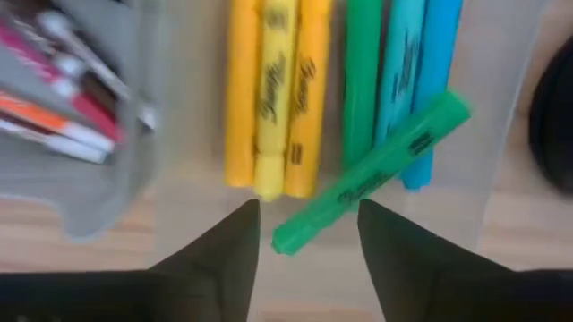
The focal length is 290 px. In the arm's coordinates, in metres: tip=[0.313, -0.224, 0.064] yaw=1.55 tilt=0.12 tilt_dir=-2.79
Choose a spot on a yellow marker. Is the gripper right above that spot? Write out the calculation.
Yellow marker: pixel (303, 156)
Going straight down, the gripper lands at: (307, 174)
Error right in the image ~ -0.003 m
Error up in the image ~ 0.010 m
Image right, in the arm's axes = (cos(yaw), sin(yaw)) = (cos(1.55), sin(1.55)) = (0.021, 1.000)
Image up, in the arm's axes = (-sin(yaw), cos(yaw)) = (-1.000, 0.021)
Move = error right * image right + error up * image up = -0.003 * (0.021, 1.000) + 0.010 * (-1.000, 0.021) = (-0.010, -0.003) m
Goal = tip + move = (0.313, -0.224) + (-0.010, -0.003) = (0.303, -0.227) m
Length of the move = sqrt((-0.010)**2 + (-0.003)**2) = 0.010 m
Lined up (within 0.02 m)? 0.010 < 0.02, so yes
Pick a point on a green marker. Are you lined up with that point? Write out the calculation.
Green marker: pixel (432, 123)
Going straight down, the gripper lands at: (307, 174)
Error right in the image ~ 0.059 m
Error up in the image ~ 0.029 m
Image right, in the arm's axes = (cos(yaw), sin(yaw)) = (cos(1.55), sin(1.55)) = (0.021, 1.000)
Image up, in the arm's axes = (-sin(yaw), cos(yaw)) = (-1.000, 0.021)
Move = error right * image right + error up * image up = 0.059 * (0.021, 1.000) + 0.029 * (-1.000, 0.021) = (-0.028, 0.060) m
Goal = tip + move = (0.313, -0.224) + (-0.028, 0.060) = (0.285, -0.164) m
Length of the move = sqrt((-0.028)**2 + 0.060**2) = 0.066 m
Lined up (within 0.02 m)? 0.066 >= 0.02, so no
